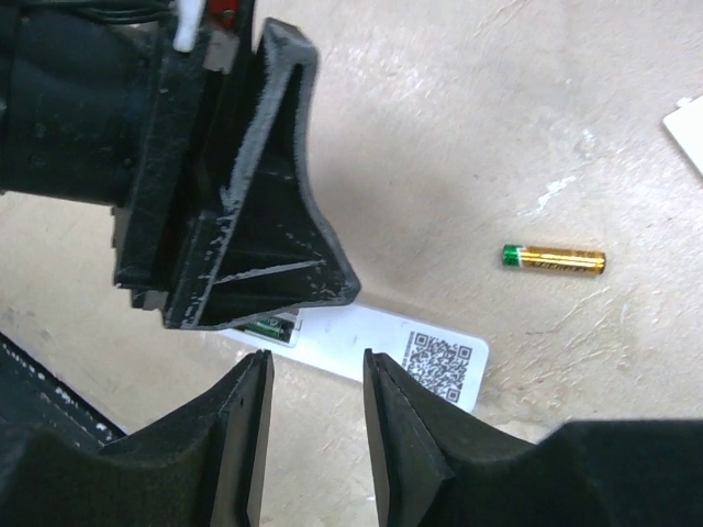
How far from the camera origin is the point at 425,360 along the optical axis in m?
0.219

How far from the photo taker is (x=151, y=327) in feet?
0.926

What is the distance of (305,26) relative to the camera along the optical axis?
0.890ft

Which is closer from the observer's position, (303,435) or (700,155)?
(700,155)

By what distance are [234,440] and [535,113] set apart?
0.210 meters

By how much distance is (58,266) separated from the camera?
305mm

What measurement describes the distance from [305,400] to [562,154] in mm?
177

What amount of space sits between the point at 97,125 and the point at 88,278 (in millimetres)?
207

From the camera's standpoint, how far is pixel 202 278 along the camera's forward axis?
14.7 centimetres

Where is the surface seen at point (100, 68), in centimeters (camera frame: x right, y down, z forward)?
(-6.7, -5.2, 12.3)

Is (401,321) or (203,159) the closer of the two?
(203,159)

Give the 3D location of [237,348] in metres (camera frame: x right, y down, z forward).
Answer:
(-0.065, 0.048, 0.266)

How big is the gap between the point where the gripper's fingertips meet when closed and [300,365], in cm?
11.3

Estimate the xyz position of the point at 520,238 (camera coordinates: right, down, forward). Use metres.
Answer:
(0.080, -0.012, 0.233)

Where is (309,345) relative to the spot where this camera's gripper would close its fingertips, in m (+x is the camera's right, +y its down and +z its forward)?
(-0.011, 0.012, 0.086)

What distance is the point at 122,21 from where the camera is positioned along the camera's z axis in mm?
129

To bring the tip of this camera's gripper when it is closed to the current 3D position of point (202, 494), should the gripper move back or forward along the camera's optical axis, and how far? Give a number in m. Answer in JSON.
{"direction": "back", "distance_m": 0.077}

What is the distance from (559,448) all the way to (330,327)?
0.194m

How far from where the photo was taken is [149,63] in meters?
0.128

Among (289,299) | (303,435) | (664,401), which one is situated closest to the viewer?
(289,299)

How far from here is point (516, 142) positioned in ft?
0.777

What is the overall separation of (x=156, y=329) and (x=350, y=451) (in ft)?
0.445

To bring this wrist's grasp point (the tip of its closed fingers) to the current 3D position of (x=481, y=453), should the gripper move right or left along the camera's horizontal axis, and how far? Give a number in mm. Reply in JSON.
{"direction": "right", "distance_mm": 29}

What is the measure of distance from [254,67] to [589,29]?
0.187 m

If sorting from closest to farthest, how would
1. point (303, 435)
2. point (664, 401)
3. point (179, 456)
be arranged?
point (179, 456) → point (664, 401) → point (303, 435)

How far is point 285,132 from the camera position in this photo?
135 mm

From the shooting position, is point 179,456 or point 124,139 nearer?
point 179,456
